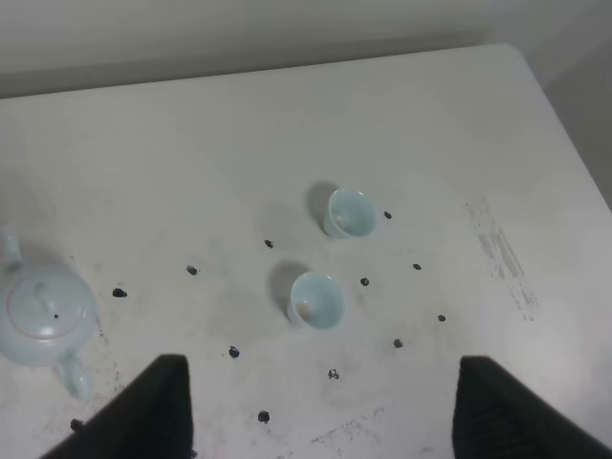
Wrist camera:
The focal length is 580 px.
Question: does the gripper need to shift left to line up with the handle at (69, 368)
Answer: Yes.

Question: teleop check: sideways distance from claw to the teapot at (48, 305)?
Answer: Left by 0.184 m.

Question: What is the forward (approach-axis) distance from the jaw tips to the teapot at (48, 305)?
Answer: 0.251 m.

